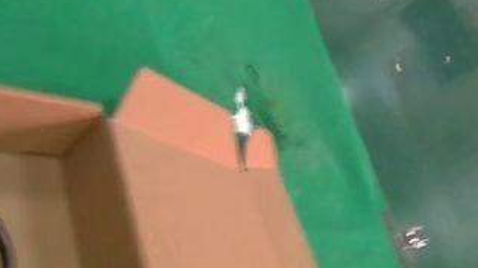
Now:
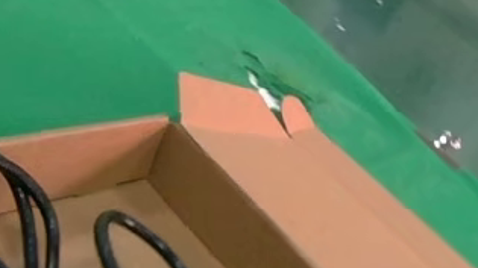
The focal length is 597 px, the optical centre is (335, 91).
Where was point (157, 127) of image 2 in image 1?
[84, 114]
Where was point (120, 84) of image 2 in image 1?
[97, 50]
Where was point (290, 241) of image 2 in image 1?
out of view
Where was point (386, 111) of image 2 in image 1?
[363, 179]
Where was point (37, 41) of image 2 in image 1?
out of view
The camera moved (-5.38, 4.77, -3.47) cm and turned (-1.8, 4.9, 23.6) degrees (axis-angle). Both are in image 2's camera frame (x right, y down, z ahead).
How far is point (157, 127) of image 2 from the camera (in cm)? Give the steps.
Match in image 1: (84, 114)
Lens distortion: small
Without the rotation = (84, 114) rotated by (1.8, -4.9, -23.6) degrees = (52, 209)
Parallax in x = 52 - 157 = -105 px
Pixels from centre = 52 - 335 = -283 px
Depth = (focal length × move right - pixels from centre × move ahead) / parallax = (597 × (-5.38) - (-283) × (-3.47)) / (-105) = (-3211.86 - 982.01) / (-105) = -4193.87 / (-105) = 39.9 cm
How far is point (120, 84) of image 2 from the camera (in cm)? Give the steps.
Match in image 1: (97, 50)
Lens distortion: small
Without the rotation = (97, 50) rotated by (1.8, -4.9, -23.6) degrees = (37, 143)
Parallax in x = 37 - 120 = -83 px
Pixels from centre = 37 - 335 = -298 px
Depth = (focal length × move right - pixels from centre × move ahead) / parallax = (597 × (-5.38) - (-298) × (-3.47)) / (-83) = (-3211.86 - 1034.06) / (-83) = -4245.92 / (-83) = 51.2 cm
